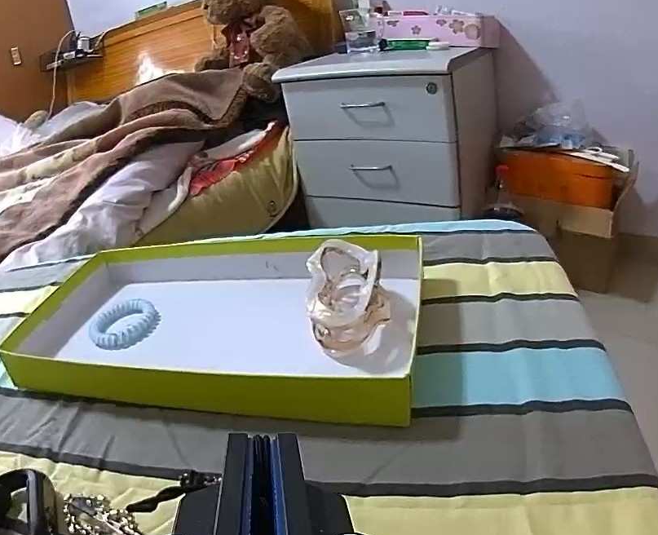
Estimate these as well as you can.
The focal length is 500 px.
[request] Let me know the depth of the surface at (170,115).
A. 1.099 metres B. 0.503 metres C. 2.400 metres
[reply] A.
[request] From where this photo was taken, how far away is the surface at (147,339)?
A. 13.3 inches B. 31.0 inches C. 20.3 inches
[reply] A.
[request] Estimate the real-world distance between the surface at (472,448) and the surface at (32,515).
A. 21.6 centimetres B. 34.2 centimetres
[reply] A.
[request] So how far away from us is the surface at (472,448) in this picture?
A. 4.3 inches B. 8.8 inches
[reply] B.
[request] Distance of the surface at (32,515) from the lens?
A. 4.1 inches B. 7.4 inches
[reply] B.
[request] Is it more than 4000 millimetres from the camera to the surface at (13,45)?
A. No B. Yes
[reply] A.
